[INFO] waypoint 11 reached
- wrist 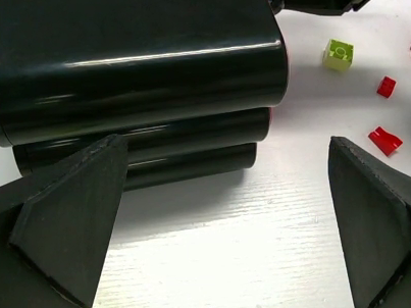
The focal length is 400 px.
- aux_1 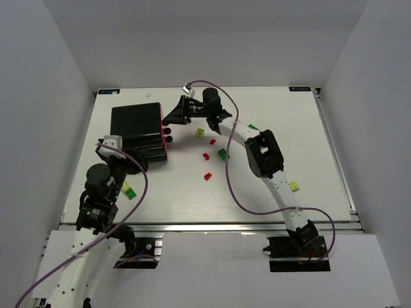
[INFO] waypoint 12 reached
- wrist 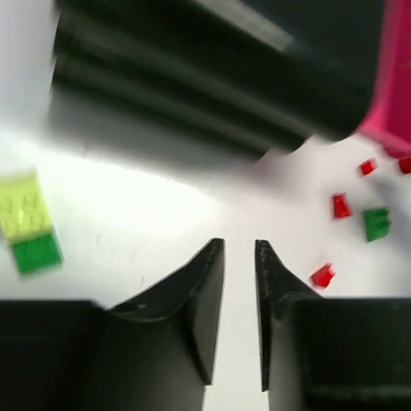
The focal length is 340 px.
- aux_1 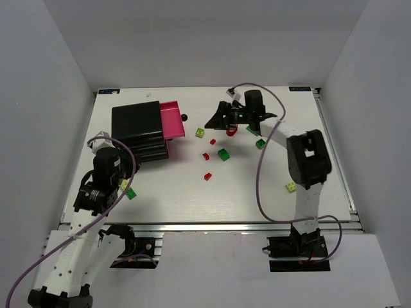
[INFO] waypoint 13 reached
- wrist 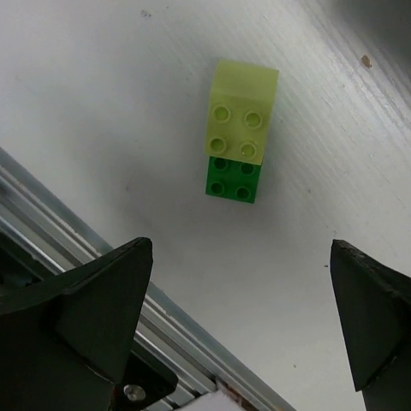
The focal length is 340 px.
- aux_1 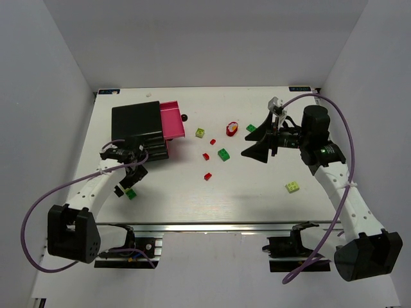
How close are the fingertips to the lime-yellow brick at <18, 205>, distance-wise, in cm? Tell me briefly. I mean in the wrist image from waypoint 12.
Distance is 19.4 cm.
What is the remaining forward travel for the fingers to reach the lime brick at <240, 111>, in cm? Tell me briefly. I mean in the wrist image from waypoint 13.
6.2 cm more.
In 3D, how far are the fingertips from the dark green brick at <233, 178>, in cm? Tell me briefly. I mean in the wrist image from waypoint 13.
The fingertips are 6.4 cm from the dark green brick at <233, 178>.
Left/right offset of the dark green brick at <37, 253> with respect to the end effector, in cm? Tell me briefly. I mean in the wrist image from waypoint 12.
It's 16.7 cm left.
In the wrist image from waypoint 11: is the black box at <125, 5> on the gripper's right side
no
